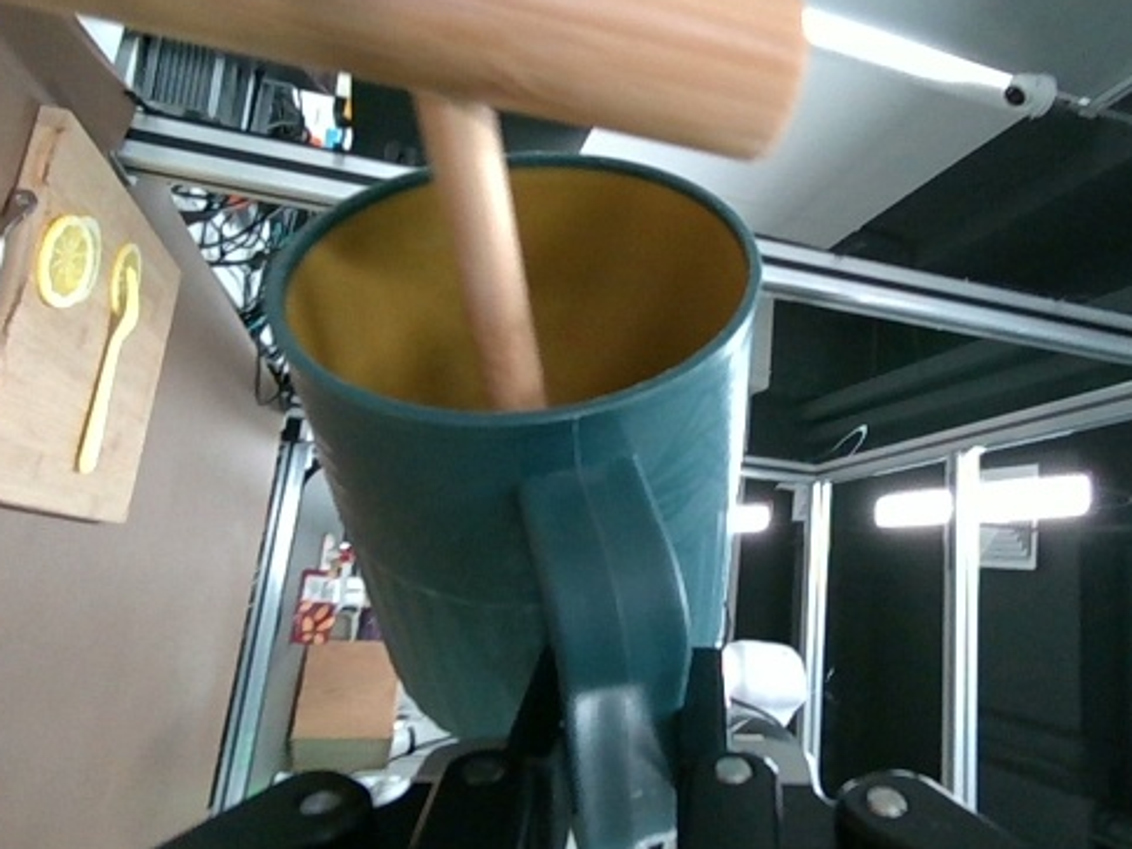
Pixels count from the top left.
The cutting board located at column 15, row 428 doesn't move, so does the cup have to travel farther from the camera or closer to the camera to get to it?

farther

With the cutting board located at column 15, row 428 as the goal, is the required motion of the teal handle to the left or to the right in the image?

left

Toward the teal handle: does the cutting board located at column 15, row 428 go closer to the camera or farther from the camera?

closer

